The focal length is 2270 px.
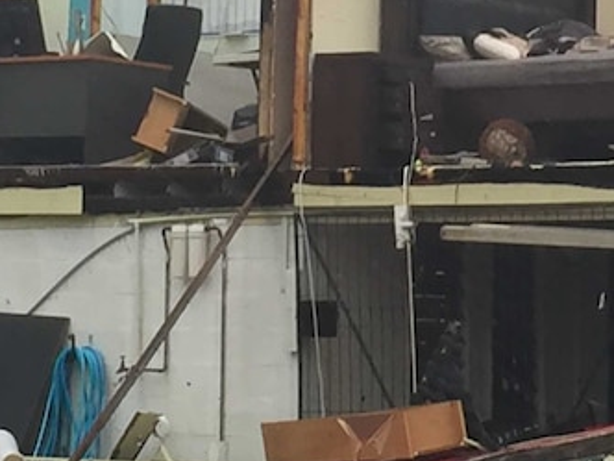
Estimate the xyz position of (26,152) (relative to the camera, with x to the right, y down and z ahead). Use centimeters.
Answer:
(-212, -59, 1730)

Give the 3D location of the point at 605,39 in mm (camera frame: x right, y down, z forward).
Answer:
(2060, -1314, 15595)

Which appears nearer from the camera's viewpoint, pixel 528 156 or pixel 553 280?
pixel 528 156

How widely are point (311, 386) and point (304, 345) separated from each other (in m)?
0.28

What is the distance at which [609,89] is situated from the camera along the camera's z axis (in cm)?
1462

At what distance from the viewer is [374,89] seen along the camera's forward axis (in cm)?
1516

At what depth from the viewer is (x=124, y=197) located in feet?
53.8

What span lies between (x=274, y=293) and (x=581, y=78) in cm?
259

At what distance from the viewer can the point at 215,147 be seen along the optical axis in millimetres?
16097

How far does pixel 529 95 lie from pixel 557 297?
3.29 meters

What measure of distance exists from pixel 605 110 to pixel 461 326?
2681 mm

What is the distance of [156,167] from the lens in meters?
16.2

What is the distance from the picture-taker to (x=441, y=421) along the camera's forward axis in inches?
539

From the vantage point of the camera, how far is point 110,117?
16.8 meters

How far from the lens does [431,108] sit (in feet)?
49.8

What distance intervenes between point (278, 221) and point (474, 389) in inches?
99.0

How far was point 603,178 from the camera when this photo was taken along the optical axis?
14000 mm

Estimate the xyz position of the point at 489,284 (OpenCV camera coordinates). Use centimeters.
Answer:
(139, 41, 1729)

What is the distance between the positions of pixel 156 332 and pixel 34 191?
5.28 ft
